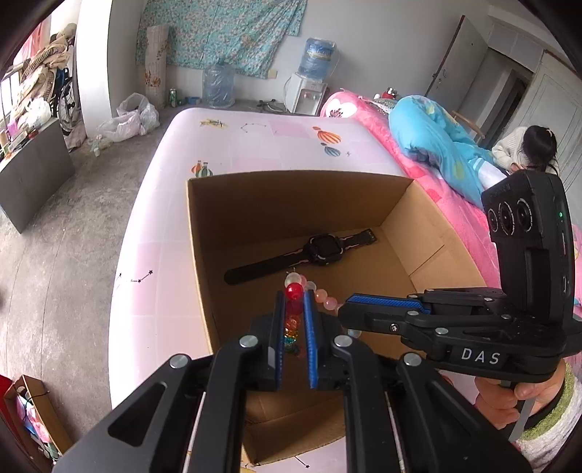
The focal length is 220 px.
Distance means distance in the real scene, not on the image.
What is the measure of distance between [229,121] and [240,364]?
0.556 metres

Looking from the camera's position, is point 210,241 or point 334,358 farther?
point 210,241

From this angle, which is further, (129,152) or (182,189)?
(129,152)

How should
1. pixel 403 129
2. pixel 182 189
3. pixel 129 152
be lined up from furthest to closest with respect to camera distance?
pixel 129 152 → pixel 403 129 → pixel 182 189

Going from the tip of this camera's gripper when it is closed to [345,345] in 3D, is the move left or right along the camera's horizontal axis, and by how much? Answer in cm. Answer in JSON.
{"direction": "right", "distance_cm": 2.1}

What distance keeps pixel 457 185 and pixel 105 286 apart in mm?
1190

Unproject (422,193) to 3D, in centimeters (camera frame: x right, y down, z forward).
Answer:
(18.7, -7.4, 27.2)

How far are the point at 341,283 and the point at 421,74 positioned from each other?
8.802 ft

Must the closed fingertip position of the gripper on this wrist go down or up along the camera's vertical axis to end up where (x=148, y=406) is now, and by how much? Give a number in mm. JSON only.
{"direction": "down", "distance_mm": 18}

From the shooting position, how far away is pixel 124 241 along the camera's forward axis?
0.259 metres

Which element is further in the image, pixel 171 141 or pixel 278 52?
pixel 278 52

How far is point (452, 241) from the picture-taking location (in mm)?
239

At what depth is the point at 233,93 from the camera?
62.27 inches

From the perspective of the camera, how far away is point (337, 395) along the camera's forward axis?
200mm

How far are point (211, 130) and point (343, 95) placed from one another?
0.638 m

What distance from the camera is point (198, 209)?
208mm

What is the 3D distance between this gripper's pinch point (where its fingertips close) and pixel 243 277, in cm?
13.7

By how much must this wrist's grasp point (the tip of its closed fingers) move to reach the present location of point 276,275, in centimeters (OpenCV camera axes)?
(-1.7, 0.2, 13.8)

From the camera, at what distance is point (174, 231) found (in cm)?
27.1

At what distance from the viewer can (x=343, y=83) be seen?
1722 millimetres

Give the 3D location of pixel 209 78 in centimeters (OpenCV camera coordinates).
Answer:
(-65.4, -134.6, 135.3)

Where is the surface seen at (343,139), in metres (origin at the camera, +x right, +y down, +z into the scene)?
(0.140, -0.282, 0.536)

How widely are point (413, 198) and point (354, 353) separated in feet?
0.949

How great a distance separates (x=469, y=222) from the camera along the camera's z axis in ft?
1.383

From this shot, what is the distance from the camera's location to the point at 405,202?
1.000ft

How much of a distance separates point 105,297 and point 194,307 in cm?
67.4

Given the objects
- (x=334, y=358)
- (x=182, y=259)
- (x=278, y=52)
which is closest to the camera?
(x=334, y=358)
